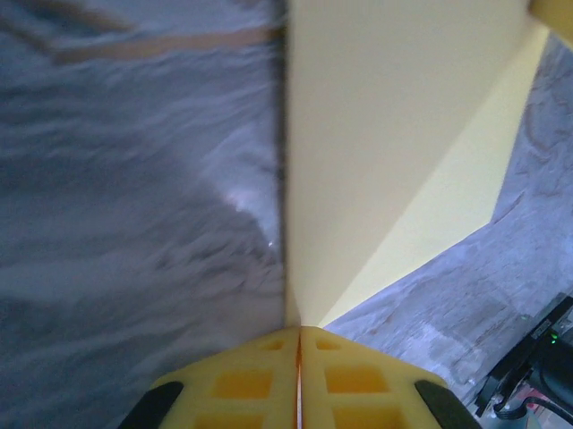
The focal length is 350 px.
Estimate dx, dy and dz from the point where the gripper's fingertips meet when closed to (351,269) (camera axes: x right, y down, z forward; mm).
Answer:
(15, -20, 2)

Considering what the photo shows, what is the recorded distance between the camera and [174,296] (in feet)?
0.206

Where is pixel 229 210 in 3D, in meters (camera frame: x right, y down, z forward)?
(-0.011, -0.001, 0.062)

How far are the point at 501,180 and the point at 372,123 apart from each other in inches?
3.36

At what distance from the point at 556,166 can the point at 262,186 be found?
0.554ft

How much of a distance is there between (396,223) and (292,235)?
38 millimetres

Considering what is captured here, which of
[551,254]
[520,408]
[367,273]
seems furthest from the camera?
[520,408]

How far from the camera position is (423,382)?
0.062 meters

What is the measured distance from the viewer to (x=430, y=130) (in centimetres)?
8.9

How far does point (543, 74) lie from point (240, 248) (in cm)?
11.7

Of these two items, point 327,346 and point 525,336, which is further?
point 525,336

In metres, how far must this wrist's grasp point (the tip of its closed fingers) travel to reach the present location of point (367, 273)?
0.029

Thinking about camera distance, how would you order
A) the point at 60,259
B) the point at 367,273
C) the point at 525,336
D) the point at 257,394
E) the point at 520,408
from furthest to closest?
the point at 520,408
the point at 525,336
the point at 367,273
the point at 257,394
the point at 60,259

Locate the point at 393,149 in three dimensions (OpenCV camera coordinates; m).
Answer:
(0.024, -0.016, 0.083)

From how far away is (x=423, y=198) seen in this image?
4.03 inches

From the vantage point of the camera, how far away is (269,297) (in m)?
0.079

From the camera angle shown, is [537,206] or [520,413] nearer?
[537,206]

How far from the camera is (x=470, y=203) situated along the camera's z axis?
0.406 feet

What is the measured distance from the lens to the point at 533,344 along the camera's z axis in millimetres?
349

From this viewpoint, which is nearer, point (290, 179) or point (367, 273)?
point (290, 179)

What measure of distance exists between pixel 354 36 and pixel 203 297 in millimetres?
55

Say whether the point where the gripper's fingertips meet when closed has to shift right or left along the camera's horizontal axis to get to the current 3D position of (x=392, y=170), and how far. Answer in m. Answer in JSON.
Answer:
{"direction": "right", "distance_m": 0.024}

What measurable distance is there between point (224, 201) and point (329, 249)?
34mm

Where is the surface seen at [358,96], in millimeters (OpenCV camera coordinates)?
(13, -23, 69)

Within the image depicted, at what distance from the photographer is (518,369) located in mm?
332

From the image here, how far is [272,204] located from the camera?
0.067m

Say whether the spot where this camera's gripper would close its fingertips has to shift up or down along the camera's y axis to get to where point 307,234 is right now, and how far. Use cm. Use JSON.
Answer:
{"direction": "up", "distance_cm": 3.1}
